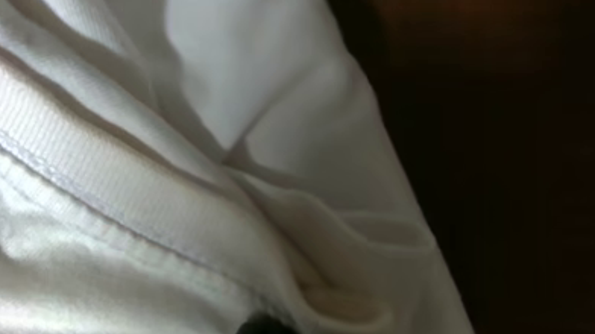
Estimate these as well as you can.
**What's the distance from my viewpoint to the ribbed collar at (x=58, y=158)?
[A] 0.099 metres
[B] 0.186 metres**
A

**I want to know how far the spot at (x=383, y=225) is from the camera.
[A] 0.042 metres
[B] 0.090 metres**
B

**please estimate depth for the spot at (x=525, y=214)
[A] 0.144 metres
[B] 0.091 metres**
B

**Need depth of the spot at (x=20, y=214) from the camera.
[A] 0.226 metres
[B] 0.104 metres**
B

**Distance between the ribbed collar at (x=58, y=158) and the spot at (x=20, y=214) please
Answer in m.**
0.017 metres

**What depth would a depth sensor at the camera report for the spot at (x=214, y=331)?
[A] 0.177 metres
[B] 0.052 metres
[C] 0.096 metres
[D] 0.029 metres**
C

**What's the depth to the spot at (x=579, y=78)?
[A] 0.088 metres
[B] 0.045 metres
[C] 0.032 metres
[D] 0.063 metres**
A

